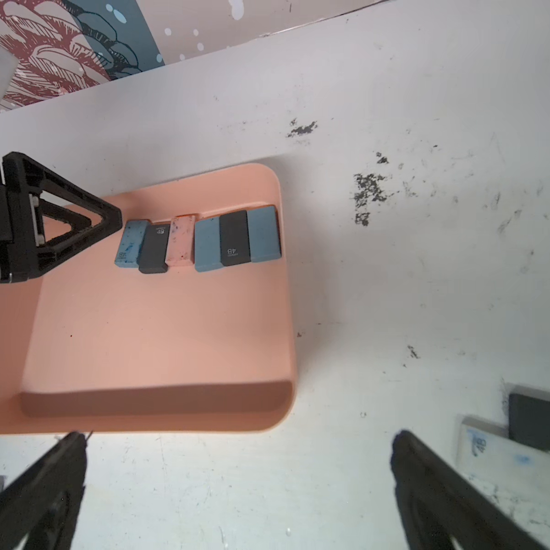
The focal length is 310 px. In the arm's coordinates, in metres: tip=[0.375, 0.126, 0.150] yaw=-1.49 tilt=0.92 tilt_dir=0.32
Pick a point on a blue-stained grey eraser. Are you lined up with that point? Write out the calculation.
Blue-stained grey eraser: pixel (261, 216)
Spot straight below the gripper: (298, 433)
Gap right in the image ≈ -0.019 m
Gap up in the image ≈ 0.158 m
Image right, in the arm's axes = (cos(yaw), sin(yaw)) = (cos(-1.49), sin(-1.49)) = (0.081, -0.997)
Image up, in the arm's axes = (-sin(yaw), cos(yaw)) = (0.997, 0.081)
Move = gap right × image right + gap up × image up = -0.019 × (0.081, -0.997) + 0.158 × (0.997, 0.081) = (0.156, 0.032) m
Target = tip + move = (0.375, 0.126) + (0.156, 0.032) = (0.531, 0.158) m
Distance to move = √(0.156² + 0.032²) = 0.159 m
Lined up (within 0.02 m)? 0.159 ≥ 0.02, so no
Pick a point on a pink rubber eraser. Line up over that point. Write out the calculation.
Pink rubber eraser: pixel (178, 255)
Spot straight below the gripper: (298, 433)
Gap right in the image ≈ -0.096 m
Gap up in the image ≈ 0.133 m
Image right, in the arm's axes = (cos(yaw), sin(yaw)) = (cos(-1.49), sin(-1.49)) = (0.081, -0.997)
Image up, in the arm's axes = (-sin(yaw), cos(yaw)) = (0.997, 0.081)
Move = gap right × image right + gap up × image up = -0.096 × (0.081, -0.997) + 0.133 × (0.997, 0.081) = (0.125, 0.106) m
Target = tip + move = (0.375, 0.126) + (0.125, 0.106) = (0.500, 0.232) m
Distance to move = √(0.125² + 0.106²) = 0.164 m
Already lined up (within 0.02 m)? 0.164 ≥ 0.02, so no
